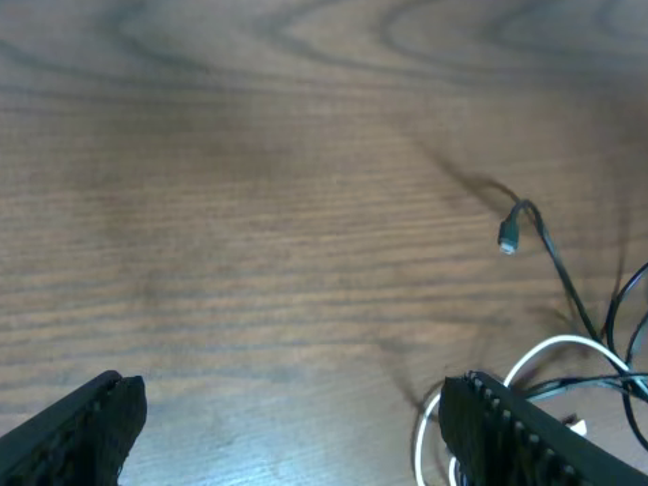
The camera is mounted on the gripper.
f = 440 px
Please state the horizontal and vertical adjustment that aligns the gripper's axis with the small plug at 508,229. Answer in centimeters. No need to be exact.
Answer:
Move the gripper 17 cm right and 7 cm down.
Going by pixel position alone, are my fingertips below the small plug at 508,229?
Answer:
Yes.
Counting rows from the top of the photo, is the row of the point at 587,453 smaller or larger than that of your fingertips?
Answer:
The row number is larger for the point at 587,453.
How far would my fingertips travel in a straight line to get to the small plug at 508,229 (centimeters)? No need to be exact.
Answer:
Something like 31 cm.
